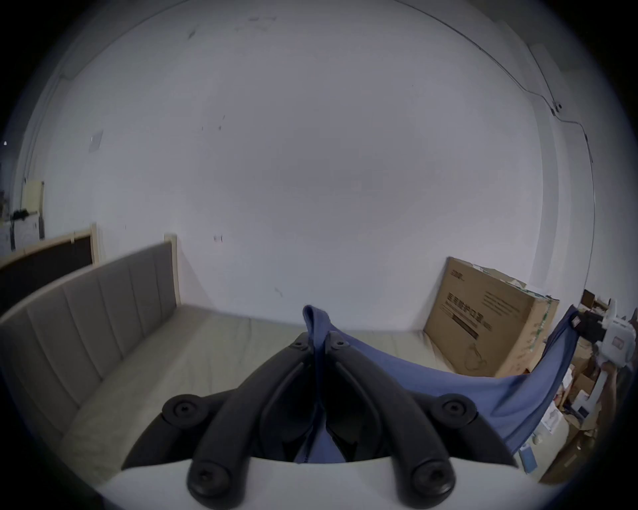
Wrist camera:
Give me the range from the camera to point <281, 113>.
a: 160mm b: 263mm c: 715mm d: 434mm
c

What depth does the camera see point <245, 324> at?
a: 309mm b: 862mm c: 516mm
b

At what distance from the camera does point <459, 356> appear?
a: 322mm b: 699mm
b

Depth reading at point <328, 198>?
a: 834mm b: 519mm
a

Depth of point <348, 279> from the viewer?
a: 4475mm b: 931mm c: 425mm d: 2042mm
b

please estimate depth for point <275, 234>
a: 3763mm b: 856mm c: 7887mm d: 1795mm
b

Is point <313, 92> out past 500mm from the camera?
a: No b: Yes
b

